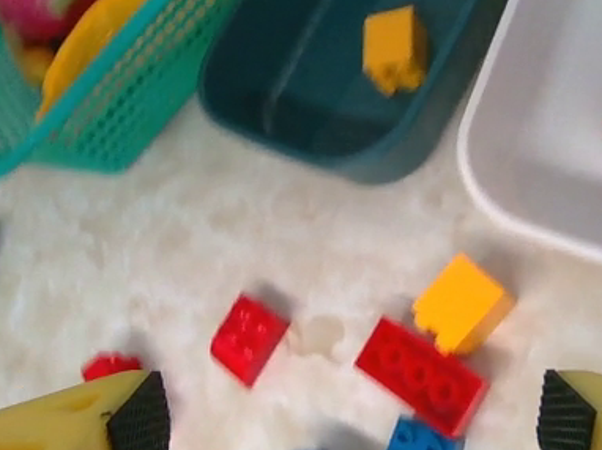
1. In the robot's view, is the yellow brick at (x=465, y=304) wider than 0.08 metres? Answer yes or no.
No
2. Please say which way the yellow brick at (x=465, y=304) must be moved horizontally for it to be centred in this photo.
Left
